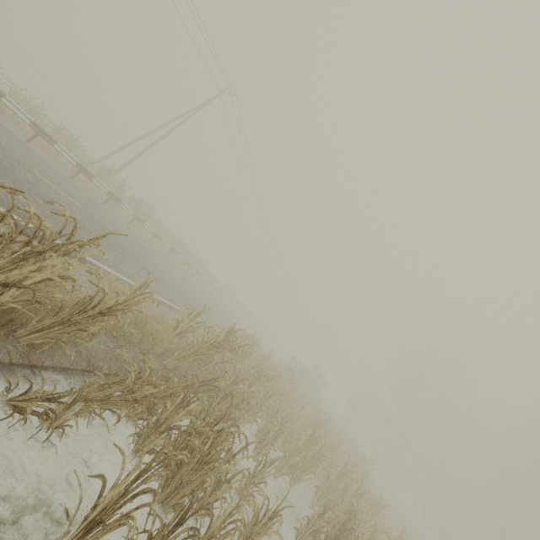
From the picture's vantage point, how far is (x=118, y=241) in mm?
10750

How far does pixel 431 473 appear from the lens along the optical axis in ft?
89.0

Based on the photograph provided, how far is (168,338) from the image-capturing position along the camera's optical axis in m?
6.69

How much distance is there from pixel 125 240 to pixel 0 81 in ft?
66.9

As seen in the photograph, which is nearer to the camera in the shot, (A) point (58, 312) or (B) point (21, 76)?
(A) point (58, 312)

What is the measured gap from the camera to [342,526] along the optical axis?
639cm

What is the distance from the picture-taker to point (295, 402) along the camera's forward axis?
14070 millimetres

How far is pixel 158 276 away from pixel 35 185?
221 inches

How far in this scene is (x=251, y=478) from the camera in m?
5.91

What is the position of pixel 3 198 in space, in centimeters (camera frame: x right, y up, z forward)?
(-566, 152, 574)

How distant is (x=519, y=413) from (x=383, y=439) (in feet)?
46.3

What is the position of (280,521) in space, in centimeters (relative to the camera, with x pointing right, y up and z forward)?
(17, -395, 425)

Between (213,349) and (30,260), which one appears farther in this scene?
(213,349)

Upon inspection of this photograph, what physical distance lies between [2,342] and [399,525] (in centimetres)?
2503

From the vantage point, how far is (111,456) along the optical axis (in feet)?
14.7

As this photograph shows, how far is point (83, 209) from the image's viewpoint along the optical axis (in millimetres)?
9805

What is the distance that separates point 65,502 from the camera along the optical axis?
11.4 ft

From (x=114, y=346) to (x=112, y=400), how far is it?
1788mm

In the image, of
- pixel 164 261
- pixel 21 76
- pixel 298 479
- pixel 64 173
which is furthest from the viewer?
pixel 21 76

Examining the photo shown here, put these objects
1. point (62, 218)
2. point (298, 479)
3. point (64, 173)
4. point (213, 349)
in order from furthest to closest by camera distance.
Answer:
1. point (64, 173)
2. point (298, 479)
3. point (62, 218)
4. point (213, 349)

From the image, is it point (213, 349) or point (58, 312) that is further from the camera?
point (213, 349)
